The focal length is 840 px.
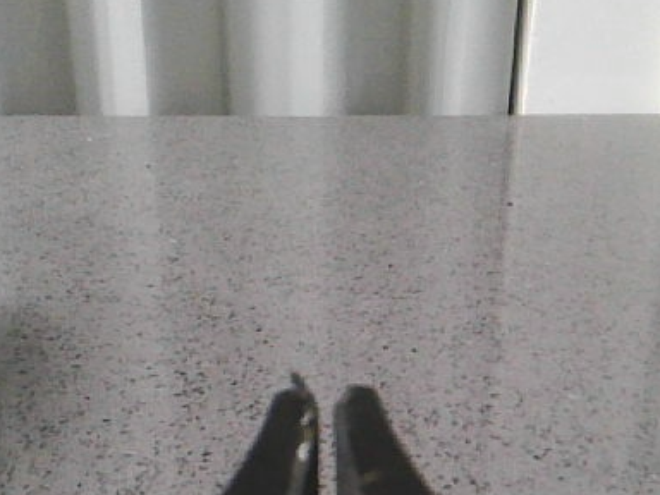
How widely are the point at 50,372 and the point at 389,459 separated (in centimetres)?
24.5

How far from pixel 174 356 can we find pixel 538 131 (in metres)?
0.393

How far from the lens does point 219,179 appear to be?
51.6 centimetres

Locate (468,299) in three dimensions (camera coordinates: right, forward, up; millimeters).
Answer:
(60, 370, -23)

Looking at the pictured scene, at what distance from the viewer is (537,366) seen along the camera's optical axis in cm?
32.1

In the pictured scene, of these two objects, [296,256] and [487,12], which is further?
[487,12]

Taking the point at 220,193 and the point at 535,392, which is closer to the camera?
the point at 535,392

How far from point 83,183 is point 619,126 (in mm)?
398

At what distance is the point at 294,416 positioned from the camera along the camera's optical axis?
10.3 centimetres

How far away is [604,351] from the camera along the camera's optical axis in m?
0.333

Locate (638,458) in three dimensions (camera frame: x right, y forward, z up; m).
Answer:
(0.097, 0.271, -0.066)

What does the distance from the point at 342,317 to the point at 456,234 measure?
11.1 cm

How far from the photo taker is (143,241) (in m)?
0.423

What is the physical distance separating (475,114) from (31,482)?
1.622 ft

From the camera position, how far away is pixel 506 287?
383 mm

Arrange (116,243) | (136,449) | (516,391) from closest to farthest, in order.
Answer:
(136,449)
(516,391)
(116,243)

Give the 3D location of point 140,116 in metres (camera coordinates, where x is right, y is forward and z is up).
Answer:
(-0.149, 0.657, 0.103)

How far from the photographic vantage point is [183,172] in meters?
0.525

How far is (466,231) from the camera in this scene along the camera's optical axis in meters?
0.443

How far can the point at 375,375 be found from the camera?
1.025 feet

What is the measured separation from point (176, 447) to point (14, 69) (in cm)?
48.0

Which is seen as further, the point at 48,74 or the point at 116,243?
the point at 48,74

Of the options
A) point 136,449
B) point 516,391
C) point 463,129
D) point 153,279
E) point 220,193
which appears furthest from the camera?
point 463,129
